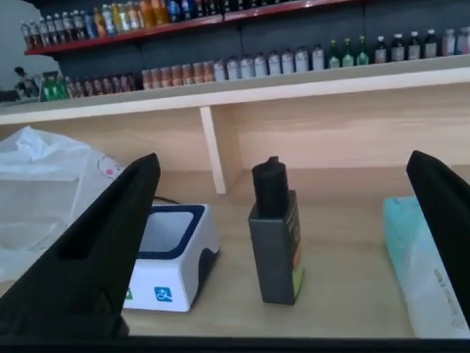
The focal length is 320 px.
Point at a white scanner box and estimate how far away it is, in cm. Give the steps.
Location: (169, 257)
Endpoints: (161, 311), (192, 204)
Size in the image = sqrt((192 - 161)**2 + (311 - 204)**2) = 111 px
Actual size ~ 12.3 cm
Depth = focal length * actual size / size in the image = 320 * 12.3 / 111 = 35.5 cm
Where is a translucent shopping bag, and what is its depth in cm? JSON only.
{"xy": [18, 205], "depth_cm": 54.9}
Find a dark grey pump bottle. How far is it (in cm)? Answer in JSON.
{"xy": [275, 235], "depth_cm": 29.3}
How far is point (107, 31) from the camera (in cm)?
217.3
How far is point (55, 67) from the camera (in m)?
2.763
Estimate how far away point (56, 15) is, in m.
2.190
